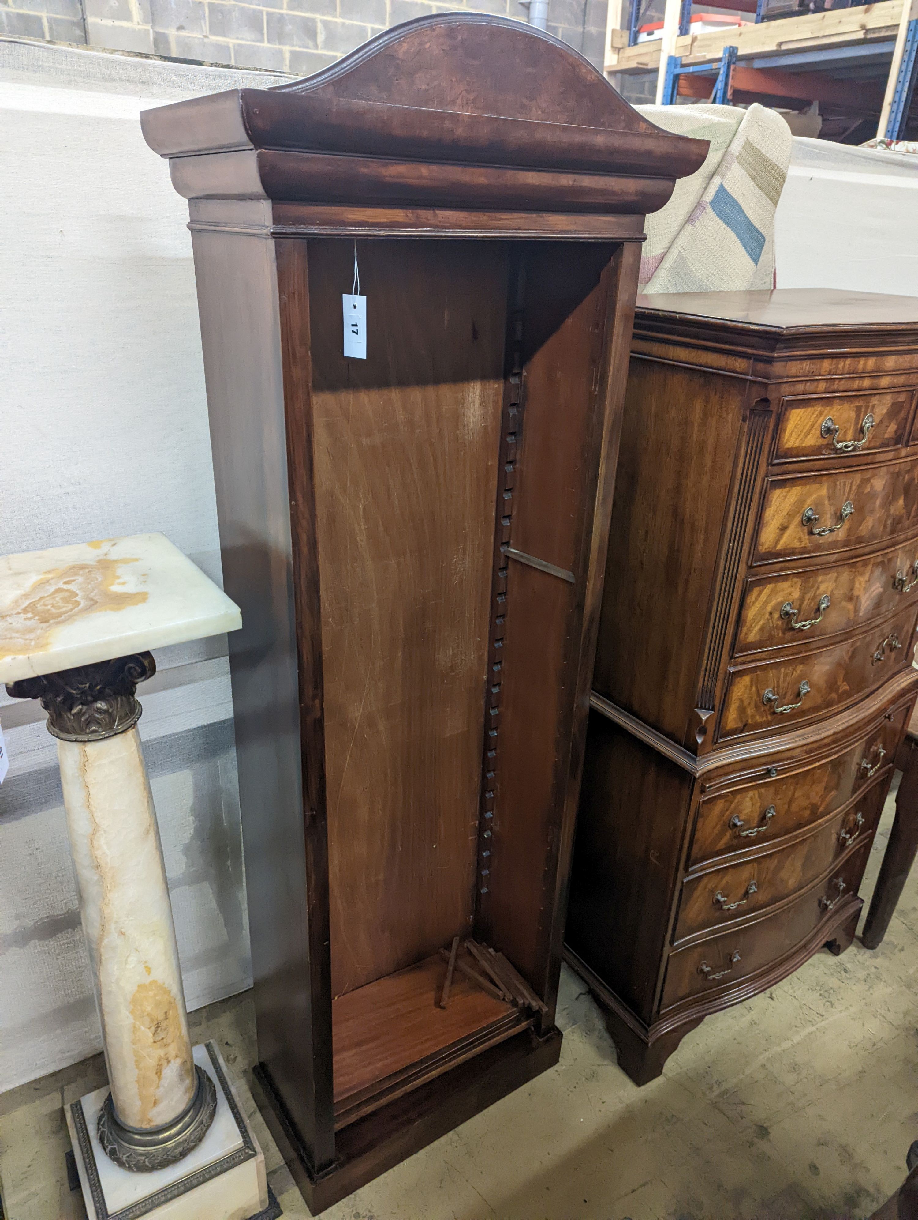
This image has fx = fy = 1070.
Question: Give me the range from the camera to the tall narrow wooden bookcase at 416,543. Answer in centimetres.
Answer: That's 207.8 centimetres.

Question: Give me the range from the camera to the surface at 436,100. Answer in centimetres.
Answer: That's 146.8 centimetres.

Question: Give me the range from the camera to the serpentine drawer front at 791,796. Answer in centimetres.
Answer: That's 225.4 centimetres.

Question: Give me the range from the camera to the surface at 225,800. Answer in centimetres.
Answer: That's 232.8 centimetres.

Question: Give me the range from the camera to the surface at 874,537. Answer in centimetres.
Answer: That's 209.8 centimetres.

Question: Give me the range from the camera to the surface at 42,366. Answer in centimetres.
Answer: That's 184.5 centimetres.

